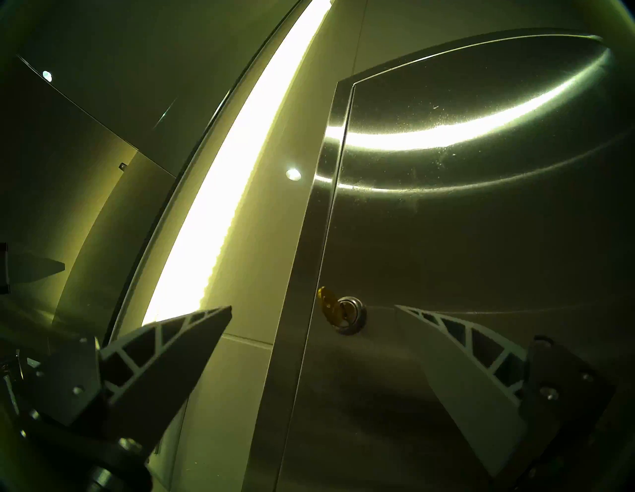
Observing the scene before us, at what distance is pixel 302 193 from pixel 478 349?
0.614ft

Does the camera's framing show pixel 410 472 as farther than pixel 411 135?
No

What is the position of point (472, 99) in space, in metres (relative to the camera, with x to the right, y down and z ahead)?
(0.119, -0.109, 0.159)

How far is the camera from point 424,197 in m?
0.15

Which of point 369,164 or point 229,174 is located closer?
point 369,164

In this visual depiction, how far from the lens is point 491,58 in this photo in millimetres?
165

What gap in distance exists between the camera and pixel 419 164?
0.525 feet

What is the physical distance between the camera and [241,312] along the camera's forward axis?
0.20m

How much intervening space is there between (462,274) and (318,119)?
0.778 feet

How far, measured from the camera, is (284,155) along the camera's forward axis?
0.914ft

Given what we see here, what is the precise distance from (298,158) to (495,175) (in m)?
0.19

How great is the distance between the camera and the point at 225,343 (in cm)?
19.5

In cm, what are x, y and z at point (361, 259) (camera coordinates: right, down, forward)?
(3.1, 1.0, 15.2)

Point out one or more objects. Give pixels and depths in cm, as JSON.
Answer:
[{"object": "round chrome lock", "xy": [352, 315], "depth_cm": 13.5}, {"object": "key", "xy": [328, 306], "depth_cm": 12.5}]

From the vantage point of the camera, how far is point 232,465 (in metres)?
0.14

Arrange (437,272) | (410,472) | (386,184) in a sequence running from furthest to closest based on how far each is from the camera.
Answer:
1. (386,184)
2. (437,272)
3. (410,472)

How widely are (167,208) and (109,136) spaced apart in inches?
33.85

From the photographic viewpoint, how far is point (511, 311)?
9.5cm
